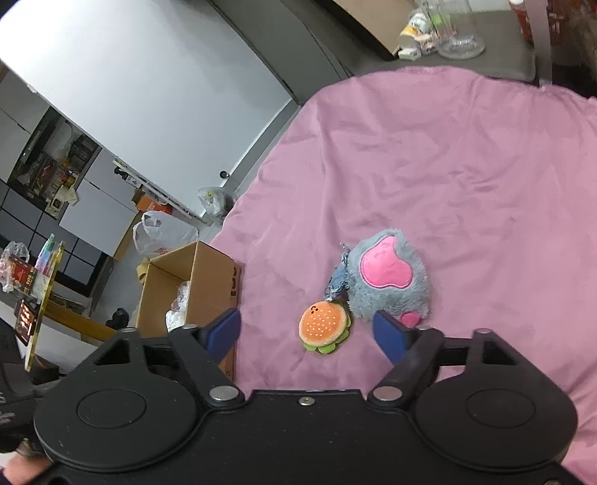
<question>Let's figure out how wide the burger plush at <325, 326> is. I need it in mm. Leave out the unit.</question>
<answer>58</answer>
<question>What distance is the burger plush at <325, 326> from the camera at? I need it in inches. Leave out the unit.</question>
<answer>11.4</answer>
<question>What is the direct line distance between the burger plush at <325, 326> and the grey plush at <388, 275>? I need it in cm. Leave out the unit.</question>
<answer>10.1</answer>
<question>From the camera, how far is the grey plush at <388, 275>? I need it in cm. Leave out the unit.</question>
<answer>22.6</answer>
